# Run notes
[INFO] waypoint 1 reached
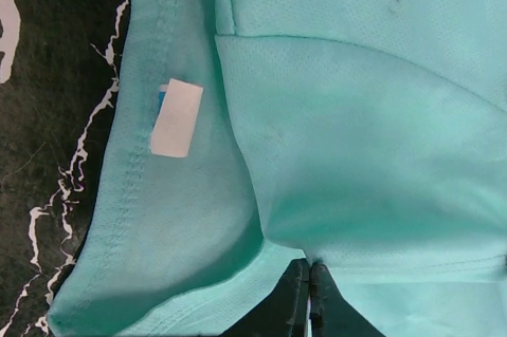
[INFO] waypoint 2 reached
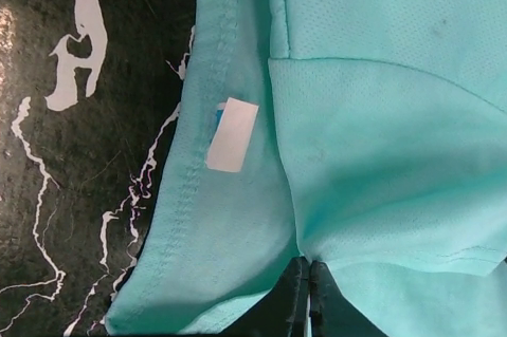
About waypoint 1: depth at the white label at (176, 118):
14cm
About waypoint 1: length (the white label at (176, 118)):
3cm
